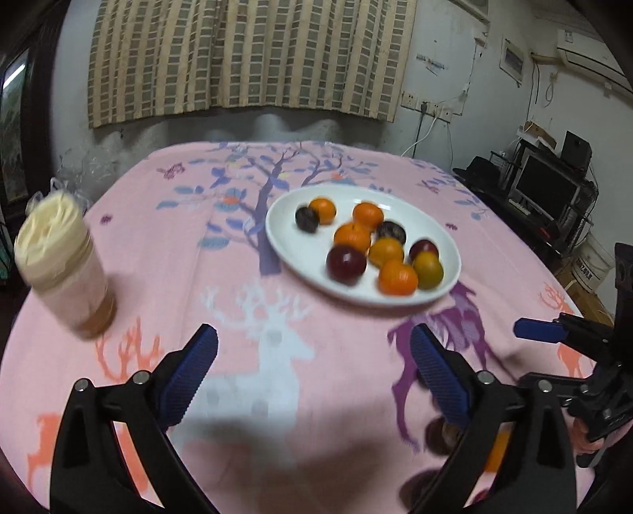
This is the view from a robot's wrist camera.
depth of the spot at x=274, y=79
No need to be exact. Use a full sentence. The estimated depth of the spot at x=274, y=79 from the camera is 79 cm.
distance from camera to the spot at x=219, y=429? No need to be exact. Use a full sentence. Along the camera's viewing axis, the spot at x=219, y=429 is 13 cm out.
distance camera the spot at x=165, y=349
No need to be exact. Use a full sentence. From where the picture was taken, the spot at x=165, y=349 is about 17 cm away.
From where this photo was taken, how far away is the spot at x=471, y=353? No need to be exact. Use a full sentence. Seen from the camera, the spot at x=471, y=353 lies at a depth of 20 cm.
